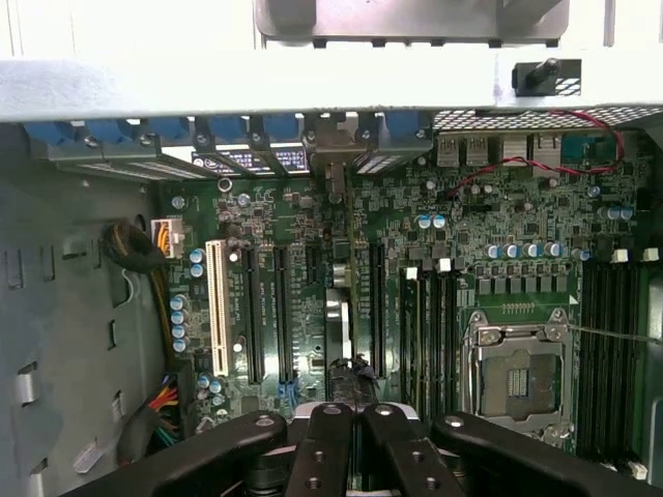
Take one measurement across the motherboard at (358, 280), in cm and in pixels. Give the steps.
Physical size ≈ 27.7 cm
Edge pixels: (168, 267), (584, 296)
Size in pixels = sqrt((584 - 168)^2 + (296 - 267)^2) = 417 px
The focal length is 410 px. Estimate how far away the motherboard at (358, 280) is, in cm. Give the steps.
Distance = focal length * physical size / size in pixels = 410 * 27.7 / 417 = 27.2 cm
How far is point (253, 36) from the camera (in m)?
0.270
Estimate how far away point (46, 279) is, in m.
0.160
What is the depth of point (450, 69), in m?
0.111
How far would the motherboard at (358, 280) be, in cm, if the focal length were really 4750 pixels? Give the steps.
Distance = focal length * physical size / size in pixels = 4750 * 27.7 / 417 = 315.5 cm
